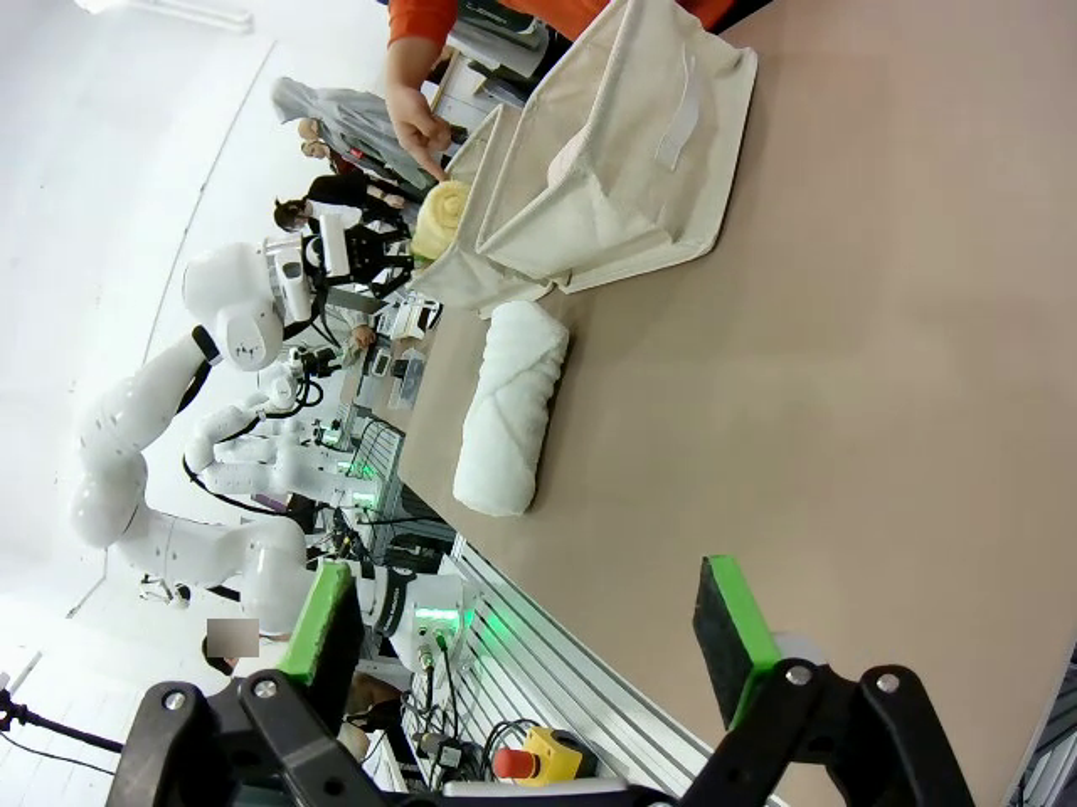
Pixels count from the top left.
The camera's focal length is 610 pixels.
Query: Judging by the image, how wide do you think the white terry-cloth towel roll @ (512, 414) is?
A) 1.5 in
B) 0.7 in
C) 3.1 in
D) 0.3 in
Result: C
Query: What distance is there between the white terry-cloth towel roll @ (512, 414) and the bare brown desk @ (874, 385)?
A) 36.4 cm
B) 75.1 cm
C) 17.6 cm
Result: A
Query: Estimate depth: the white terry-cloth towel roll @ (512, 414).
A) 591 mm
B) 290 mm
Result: A
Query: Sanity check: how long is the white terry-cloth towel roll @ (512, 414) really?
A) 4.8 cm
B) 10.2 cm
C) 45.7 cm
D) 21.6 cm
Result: D
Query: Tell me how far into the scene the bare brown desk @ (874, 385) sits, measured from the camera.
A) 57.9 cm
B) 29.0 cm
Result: B
